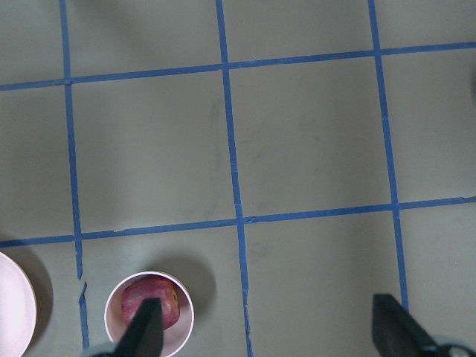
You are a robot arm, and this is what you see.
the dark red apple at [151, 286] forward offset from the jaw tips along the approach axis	12.1 inches
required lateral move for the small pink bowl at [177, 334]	Left
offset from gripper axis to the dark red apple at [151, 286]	Left by 5.4 inches, down by 4.9 inches
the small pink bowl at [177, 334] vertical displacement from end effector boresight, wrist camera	Down by 8.1 inches
